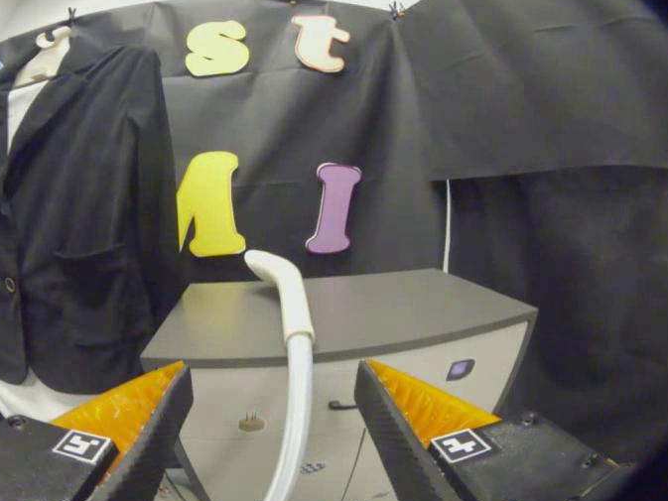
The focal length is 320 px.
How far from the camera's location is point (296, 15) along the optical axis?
2.553 ft

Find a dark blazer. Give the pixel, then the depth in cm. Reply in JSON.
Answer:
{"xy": [57, 216], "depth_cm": 28.8}

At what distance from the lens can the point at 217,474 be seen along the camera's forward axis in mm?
319

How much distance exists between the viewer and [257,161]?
81.3 centimetres

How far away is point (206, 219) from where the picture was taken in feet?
2.646

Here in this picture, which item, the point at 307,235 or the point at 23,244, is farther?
the point at 307,235

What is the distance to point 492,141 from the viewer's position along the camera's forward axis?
0.718 m

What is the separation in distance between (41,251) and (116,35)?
2.924ft

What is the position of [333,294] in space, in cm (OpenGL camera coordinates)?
(0.0, -8.4, -54.1)

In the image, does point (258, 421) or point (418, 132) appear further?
point (418, 132)

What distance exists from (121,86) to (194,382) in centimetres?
44.0

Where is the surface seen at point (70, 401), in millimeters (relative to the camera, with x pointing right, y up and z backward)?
(-354, -250, -294)

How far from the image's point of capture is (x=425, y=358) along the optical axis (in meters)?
0.376

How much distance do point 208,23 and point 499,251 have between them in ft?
3.779

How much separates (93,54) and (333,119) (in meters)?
0.675

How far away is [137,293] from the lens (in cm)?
34.2

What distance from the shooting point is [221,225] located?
824mm

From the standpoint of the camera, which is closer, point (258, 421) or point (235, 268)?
point (258, 421)
